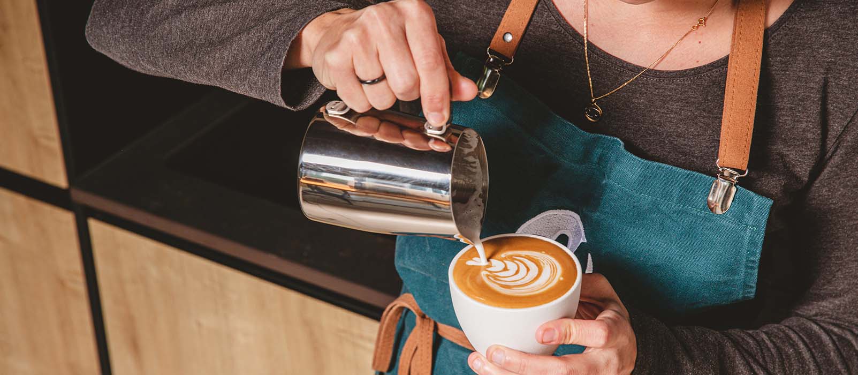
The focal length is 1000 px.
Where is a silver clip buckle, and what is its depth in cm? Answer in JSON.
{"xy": [723, 189], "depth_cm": 73.6}
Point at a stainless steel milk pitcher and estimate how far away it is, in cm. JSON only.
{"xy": [392, 174], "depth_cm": 66.8}
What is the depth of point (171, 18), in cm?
79.5
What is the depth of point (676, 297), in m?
0.78
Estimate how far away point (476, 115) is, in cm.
78.2
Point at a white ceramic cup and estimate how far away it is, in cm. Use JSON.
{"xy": [510, 319], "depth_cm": 65.7}
